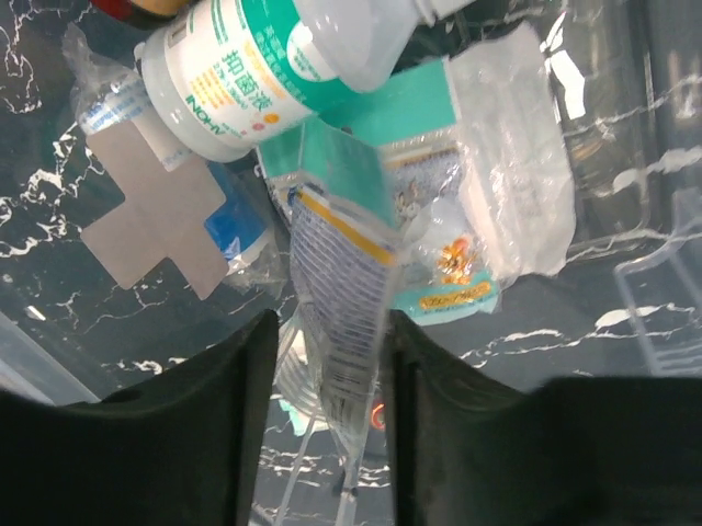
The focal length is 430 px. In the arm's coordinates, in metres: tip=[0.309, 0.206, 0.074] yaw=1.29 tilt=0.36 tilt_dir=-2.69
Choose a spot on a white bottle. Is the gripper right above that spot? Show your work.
White bottle: at (236, 77)
Going straight down, the gripper lands at: (328, 315)
Offset right in the picture ~ -0.028 m
Offset up in the picture ~ 0.073 m
Picture right, in the arm's axes = (cos(yaw), sin(yaw)) = (cos(1.29), sin(1.29)) = (0.277, 0.961)
Picture up, in the arm's axes = (-sin(yaw), cos(yaw)) = (-0.961, 0.277)
Move = offset right * picture right + offset up * picture up = -0.028 * (0.277, 0.961) + 0.073 * (-0.961, 0.277) = (-0.078, -0.007) m
New position = tip + move = (0.309, 0.206) + (-0.078, -0.007) = (0.231, 0.199) m
Distance to move = sqrt((-0.078)**2 + (-0.007)**2) = 0.078 m
Lined up (within 0.02 m)? 0.078 >= 0.02, so no
